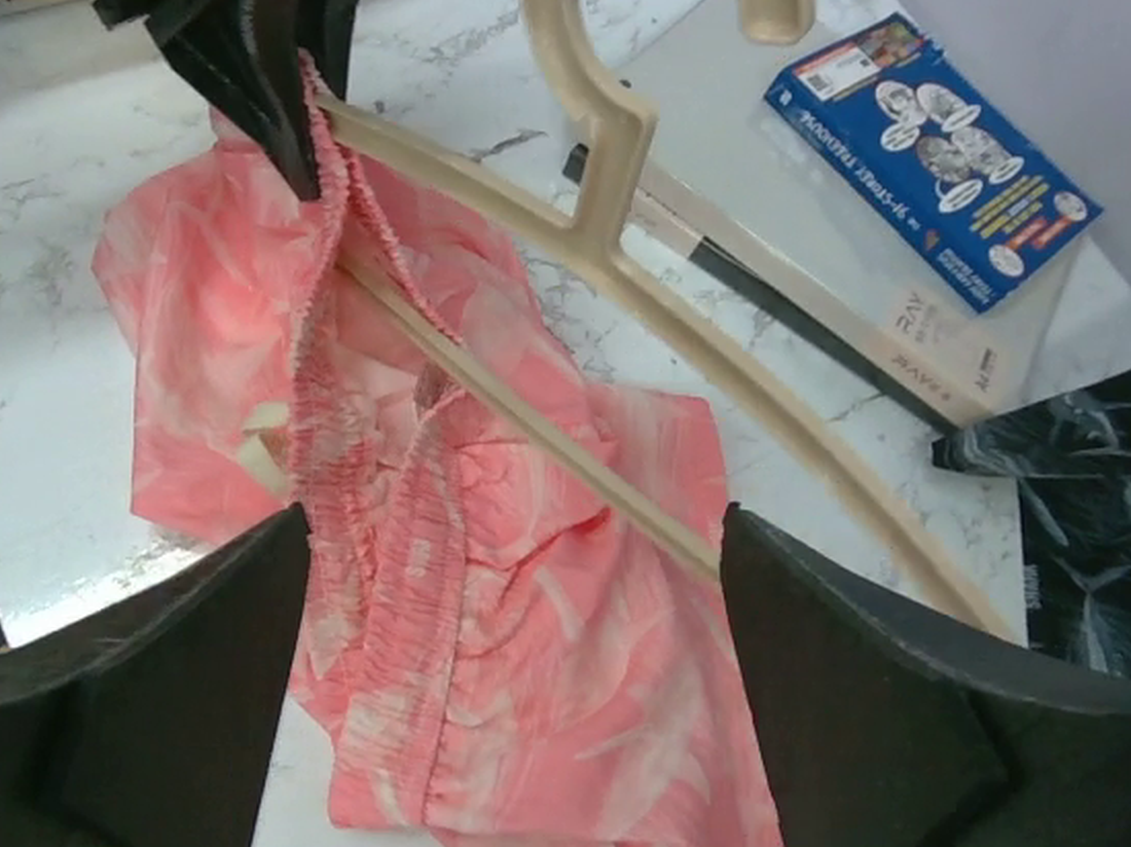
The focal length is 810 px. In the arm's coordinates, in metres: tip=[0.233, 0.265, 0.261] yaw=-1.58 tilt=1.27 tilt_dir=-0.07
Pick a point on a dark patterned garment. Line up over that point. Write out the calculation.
Dark patterned garment: pixel (1092, 457)
Going straight down, the gripper lands at: (419, 657)
Gap right in the picture ≈ 0.332 m
Gap up in the picture ≈ 0.099 m
Picture right, in the arm's axes = (cos(yaw), sin(yaw)) = (cos(-1.58), sin(-1.58)) = (-0.009, -1.000)
Picture up, in the arm's axes = (-sin(yaw), cos(yaw)) = (1.000, -0.009)
Move = gap right · picture right + gap up · picture up = 0.332 · (-0.009, -1.000) + 0.099 · (1.000, -0.009) = (0.096, -0.333) m
Goal = tip + move = (0.233, 0.265) + (0.096, -0.333) = (0.329, -0.068) m
Distance to move = √(0.096² + (-0.333)²) = 0.347 m
Already lined up (within 0.02 m)? 0.347 ≥ 0.02, so no
